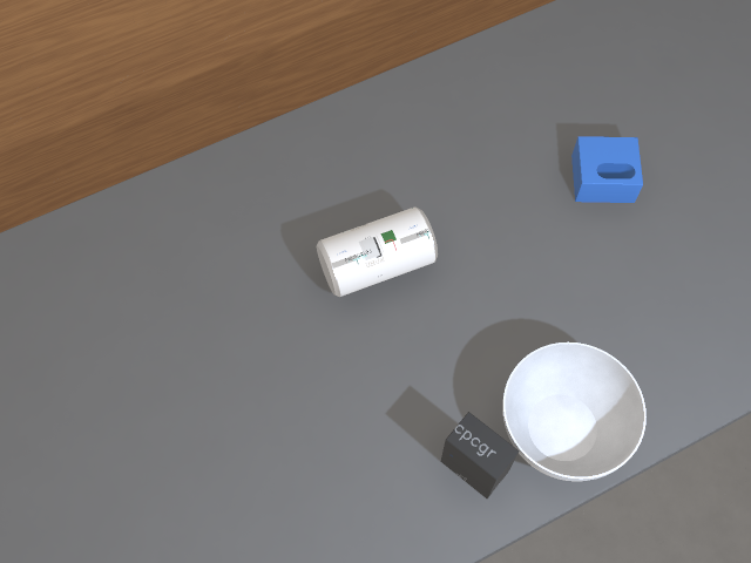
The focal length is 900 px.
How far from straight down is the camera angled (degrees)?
26
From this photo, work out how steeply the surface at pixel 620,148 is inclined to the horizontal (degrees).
0
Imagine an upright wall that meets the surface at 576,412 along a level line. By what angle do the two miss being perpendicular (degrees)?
0
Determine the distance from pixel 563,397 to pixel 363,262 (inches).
10.1
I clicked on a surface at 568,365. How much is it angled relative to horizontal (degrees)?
62
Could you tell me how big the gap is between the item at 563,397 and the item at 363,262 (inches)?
6.2
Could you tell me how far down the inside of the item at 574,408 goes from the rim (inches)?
2.5
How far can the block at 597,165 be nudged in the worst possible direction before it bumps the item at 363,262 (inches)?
7.4
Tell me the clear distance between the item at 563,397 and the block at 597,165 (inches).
8.4
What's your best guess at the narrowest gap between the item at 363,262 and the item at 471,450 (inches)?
7.3
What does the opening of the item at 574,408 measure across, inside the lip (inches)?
5.3
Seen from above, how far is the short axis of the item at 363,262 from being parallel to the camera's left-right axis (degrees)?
69
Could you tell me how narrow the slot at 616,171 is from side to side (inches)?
0.8
